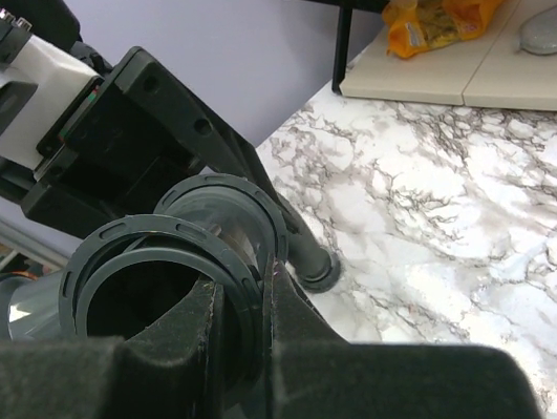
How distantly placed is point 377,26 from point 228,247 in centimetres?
81.1

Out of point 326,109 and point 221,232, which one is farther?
point 326,109

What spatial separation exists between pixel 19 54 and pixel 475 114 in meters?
0.60

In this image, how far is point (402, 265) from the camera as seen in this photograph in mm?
538

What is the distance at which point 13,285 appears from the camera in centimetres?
16.8

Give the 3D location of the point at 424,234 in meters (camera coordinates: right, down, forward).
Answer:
(0.192, 0.033, 0.546)

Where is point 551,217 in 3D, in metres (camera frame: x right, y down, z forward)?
(0.312, 0.010, 0.475)

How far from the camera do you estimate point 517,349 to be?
1.380 ft

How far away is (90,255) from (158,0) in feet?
2.11

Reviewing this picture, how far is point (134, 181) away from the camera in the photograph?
0.23 meters

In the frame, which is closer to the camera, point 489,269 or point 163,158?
point 163,158

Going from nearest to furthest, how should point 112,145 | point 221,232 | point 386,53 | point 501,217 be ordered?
point 221,232, point 112,145, point 501,217, point 386,53

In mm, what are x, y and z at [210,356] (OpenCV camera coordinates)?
(-14, 31, 86)

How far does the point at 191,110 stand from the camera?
203 mm

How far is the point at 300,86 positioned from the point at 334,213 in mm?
333

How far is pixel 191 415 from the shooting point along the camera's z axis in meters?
0.07

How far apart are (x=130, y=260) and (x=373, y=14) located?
81.5cm

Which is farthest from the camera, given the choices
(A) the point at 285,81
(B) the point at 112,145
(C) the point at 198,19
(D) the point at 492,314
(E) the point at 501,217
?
(A) the point at 285,81

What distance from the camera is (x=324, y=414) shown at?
0.03 metres

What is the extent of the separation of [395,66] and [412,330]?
455 mm

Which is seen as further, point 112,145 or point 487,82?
point 487,82

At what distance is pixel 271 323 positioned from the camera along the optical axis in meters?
0.09

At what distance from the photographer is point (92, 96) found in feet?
0.65
